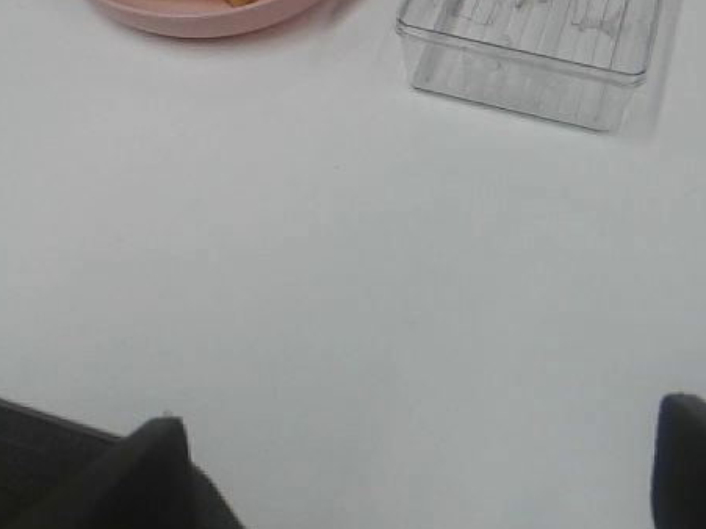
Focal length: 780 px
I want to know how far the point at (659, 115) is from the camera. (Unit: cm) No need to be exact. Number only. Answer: 43
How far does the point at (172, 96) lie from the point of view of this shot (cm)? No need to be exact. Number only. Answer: 46
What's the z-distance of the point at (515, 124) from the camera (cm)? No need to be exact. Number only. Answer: 43
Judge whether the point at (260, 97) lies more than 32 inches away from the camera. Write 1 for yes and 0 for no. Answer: 0
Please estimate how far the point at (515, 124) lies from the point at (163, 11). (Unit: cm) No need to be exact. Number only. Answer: 22
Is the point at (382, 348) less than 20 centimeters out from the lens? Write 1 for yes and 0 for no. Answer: 0
